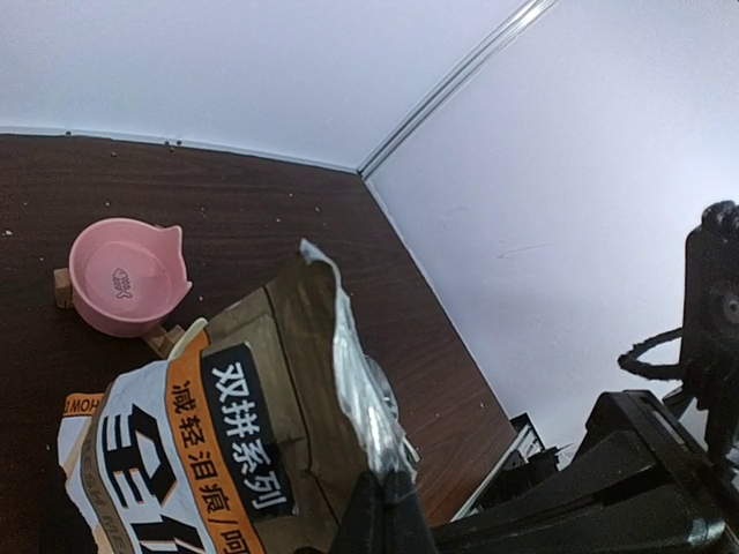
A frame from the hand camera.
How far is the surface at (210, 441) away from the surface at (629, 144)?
roughly 31.7 in

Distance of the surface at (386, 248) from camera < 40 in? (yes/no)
yes

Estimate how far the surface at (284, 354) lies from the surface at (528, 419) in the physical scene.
roughly 32.1 in

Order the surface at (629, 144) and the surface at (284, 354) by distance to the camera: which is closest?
the surface at (284, 354)

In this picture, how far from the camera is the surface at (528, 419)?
roughly 31.0 in

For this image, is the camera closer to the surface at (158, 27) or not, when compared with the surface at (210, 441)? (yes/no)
no

